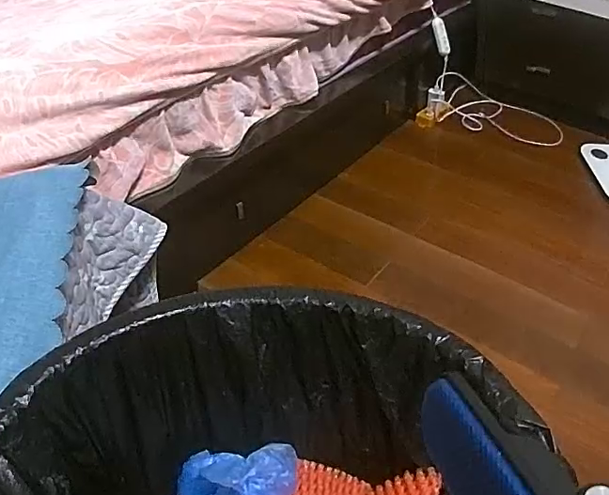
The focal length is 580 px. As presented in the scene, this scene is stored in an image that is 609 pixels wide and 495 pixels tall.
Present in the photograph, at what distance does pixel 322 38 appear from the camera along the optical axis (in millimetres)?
1233

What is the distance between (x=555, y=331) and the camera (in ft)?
3.444

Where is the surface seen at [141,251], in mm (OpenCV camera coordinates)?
(-195, 5, 673)

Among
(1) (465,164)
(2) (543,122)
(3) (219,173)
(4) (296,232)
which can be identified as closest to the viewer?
(3) (219,173)

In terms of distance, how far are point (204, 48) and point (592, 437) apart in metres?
0.971

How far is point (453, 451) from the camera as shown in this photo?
0.108 metres

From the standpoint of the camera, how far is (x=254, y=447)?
1.382ft

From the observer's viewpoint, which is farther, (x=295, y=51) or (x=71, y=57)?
(x=295, y=51)

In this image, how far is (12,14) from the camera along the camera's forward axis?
3.615 ft

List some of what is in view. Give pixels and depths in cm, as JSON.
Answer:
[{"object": "blue plastic bag", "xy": [236, 477], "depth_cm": 37.2}, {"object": "black bag", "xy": [39, 435], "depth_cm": 32.7}]

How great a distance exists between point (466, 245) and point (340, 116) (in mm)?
430

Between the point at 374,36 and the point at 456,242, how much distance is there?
55.6cm

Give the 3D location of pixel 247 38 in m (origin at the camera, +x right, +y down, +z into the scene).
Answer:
(-0.101, -0.404, 1.062)

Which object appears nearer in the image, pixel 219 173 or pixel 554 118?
pixel 219 173

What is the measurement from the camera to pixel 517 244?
1249mm

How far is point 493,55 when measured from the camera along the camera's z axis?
5.592 feet

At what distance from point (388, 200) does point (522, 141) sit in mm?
526

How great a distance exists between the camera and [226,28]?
103.1cm
